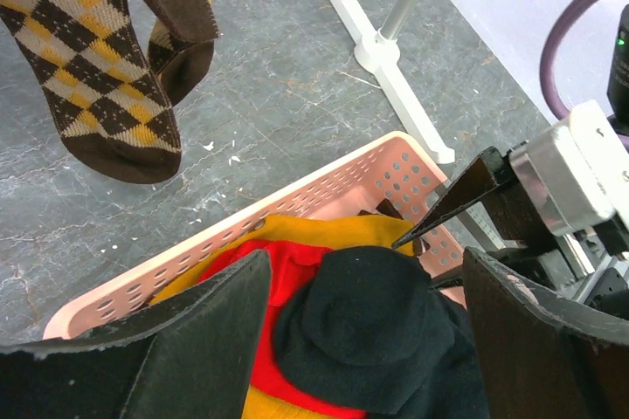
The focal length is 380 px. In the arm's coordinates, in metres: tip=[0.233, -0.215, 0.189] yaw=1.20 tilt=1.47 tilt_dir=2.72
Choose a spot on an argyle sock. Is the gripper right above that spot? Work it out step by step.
Argyle sock: pixel (74, 34)
Going straight down, the gripper lands at: (282, 334)
Gap right in the picture ≈ -0.143 m
Gap up in the picture ≈ 0.113 m
Picture right, in the arm's axes = (cos(yaw), sin(yaw)) = (cos(1.20), sin(1.20)) = (0.362, 0.932)
Picture up, in the arm's axes = (-sin(yaw), cos(yaw)) = (-0.932, 0.362)
Move = gap right · picture right + gap up · picture up = -0.143 · (0.362, 0.932) + 0.113 · (-0.932, 0.362) = (-0.157, -0.092) m
Target = tip + move = (0.233, -0.215) + (-0.157, -0.092) = (0.076, -0.307) m
Distance to move = √((-0.157)² + (-0.092)²) = 0.182 m
Lined up (within 0.02 m)? 0.182 ≥ 0.02, so no
